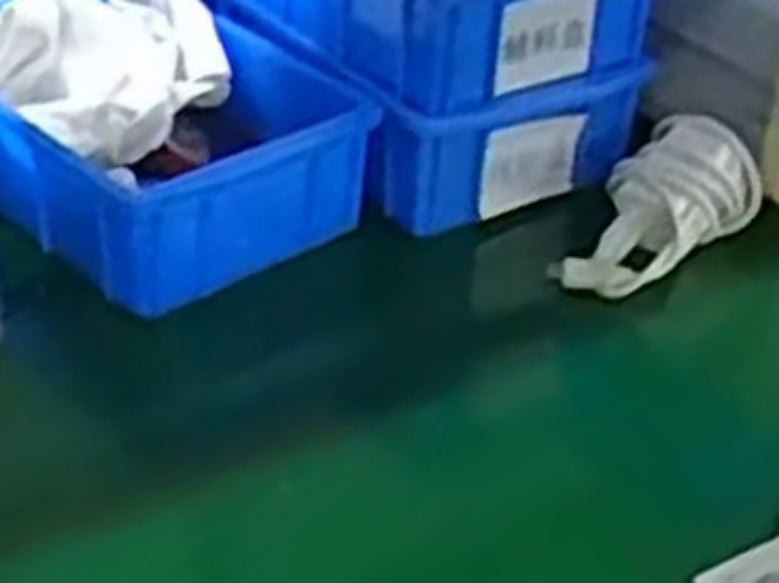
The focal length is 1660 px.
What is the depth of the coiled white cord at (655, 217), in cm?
73.1
